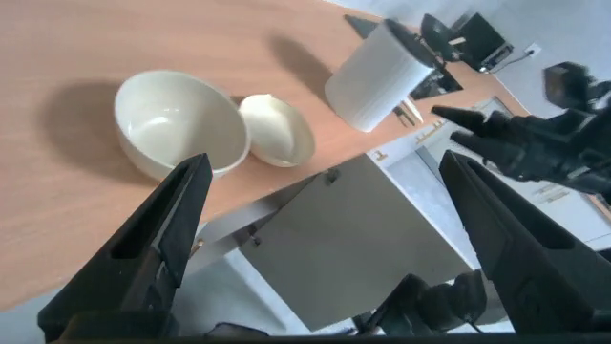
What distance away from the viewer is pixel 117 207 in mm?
304

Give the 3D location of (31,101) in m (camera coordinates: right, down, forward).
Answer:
(-0.284, -0.076, 0.318)

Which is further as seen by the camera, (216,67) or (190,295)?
(190,295)

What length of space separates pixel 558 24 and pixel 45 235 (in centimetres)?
235.4

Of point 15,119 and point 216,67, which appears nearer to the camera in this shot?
point 15,119

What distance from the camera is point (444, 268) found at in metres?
0.697

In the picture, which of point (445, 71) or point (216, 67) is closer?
point (216, 67)

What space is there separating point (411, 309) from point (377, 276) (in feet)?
0.616

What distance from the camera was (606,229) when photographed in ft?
5.935

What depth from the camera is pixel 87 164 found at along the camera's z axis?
12.25 inches

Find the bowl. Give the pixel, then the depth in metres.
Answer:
(177,121), 0.399 metres

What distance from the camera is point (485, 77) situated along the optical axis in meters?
1.749

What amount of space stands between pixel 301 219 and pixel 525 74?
182.7 cm

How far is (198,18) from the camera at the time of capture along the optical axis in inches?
23.32

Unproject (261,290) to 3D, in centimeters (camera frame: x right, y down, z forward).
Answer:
(-16.8, 43.4, 117.9)

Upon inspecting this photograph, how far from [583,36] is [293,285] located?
6.618 feet

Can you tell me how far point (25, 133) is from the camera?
296 mm

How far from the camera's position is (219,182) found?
1.279ft
